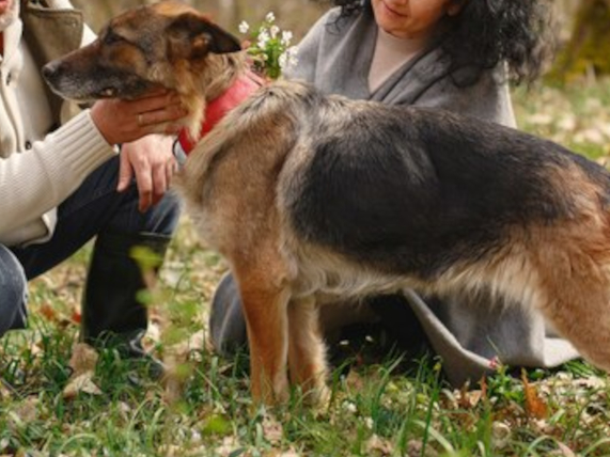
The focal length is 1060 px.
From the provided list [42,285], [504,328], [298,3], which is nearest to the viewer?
[504,328]

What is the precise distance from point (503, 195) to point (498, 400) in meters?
0.88

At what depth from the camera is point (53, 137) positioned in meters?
3.96

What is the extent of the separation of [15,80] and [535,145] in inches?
86.6

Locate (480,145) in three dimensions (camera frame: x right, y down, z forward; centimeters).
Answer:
(63, -30, 380)

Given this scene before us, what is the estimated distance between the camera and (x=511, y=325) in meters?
4.42

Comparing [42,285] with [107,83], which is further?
[42,285]

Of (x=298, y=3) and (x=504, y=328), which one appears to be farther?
(x=298, y=3)

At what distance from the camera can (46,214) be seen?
4519 millimetres

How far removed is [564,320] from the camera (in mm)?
3616

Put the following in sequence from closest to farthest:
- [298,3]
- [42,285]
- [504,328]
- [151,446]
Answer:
[151,446]
[504,328]
[42,285]
[298,3]

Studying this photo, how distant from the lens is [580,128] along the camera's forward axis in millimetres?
8852

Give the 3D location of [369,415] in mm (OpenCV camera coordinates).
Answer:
(228, 663, 3820)

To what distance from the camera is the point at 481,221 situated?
12.2ft

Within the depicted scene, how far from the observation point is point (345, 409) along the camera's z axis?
392cm

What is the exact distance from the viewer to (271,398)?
4.03 m

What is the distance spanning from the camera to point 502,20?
4387 millimetres

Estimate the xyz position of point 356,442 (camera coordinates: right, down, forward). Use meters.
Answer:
(0.17, 0.70, 3.53)

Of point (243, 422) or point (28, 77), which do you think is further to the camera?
point (28, 77)

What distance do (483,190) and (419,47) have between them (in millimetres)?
1167

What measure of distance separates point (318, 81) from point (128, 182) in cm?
110

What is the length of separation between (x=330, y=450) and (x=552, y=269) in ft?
3.15

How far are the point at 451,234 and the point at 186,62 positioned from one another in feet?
3.95
